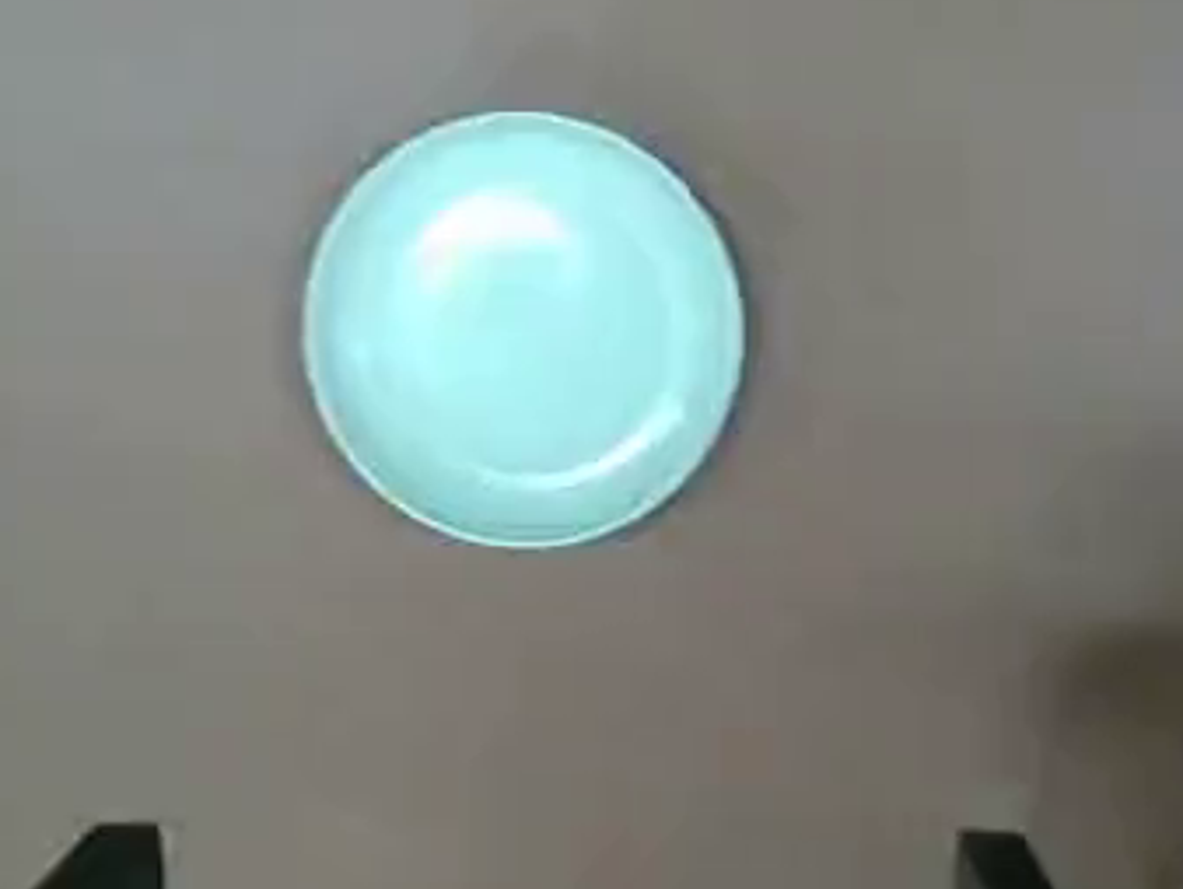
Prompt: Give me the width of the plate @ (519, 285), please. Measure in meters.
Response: Around 0.204 m across.

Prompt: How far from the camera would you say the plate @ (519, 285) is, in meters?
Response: Looks like 0.639 m.

